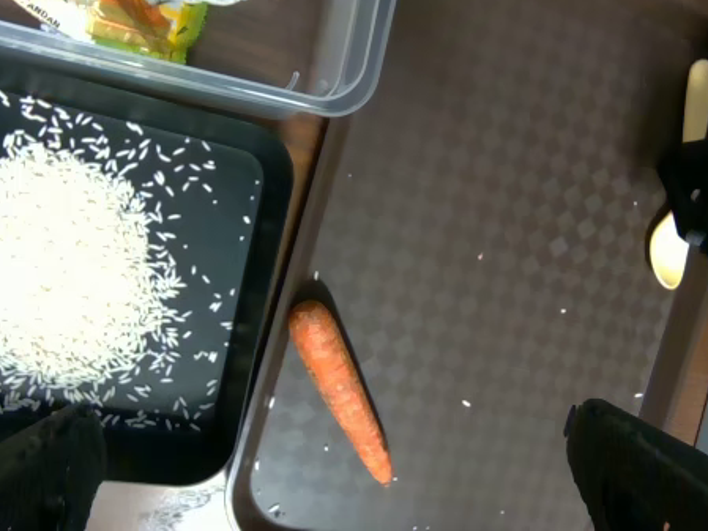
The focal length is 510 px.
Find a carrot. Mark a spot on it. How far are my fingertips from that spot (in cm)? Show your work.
Where the fingertips would meet: pixel (326, 429), depth ≈ 9.5 cm
Carrot: pixel (316, 333), depth ≈ 28.6 cm
Ahead = object depth - fingertip depth = 28.6 - 9.5 = 19.1 cm
Right of the fingertips ≈ -0.8 cm
Down from the fingertips ≈ 1.3 cm
Total distance = √(ahead² + right² + down²) = √(19.1² + (-0.8)² + 1.3²) = 19.2 cm
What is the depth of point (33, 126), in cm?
26.1
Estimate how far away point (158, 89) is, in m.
0.26
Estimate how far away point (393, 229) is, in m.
0.32
